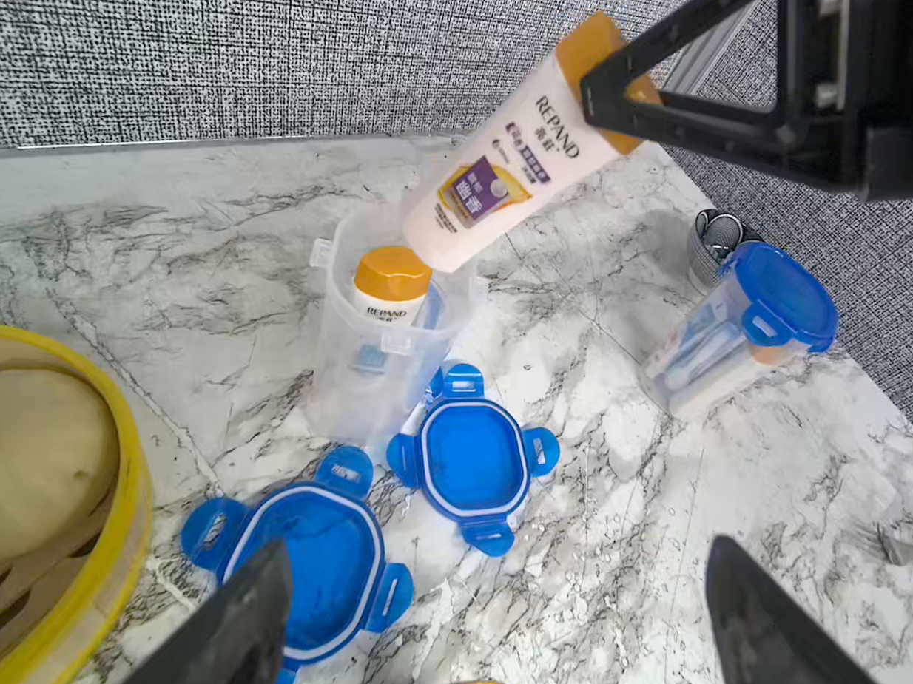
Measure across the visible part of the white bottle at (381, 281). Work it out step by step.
Actual span ≈ 3.6 cm
Edges: (354, 275), (427, 292)
Apparent span = √((427 − 354)² + (292 − 275)²) = 75 px
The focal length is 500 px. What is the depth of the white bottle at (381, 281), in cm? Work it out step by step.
Distance from the camera = focal length × actual span / apparent span = 500 × 3.6 / 75 = 24.0 cm
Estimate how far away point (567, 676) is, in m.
0.291
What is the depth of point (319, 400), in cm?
29.7
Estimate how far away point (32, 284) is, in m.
0.307
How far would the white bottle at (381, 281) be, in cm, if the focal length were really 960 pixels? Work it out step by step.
Distance from the camera = focal length × actual span / apparent span = 960 × 3.6 / 75 = 46.1 cm
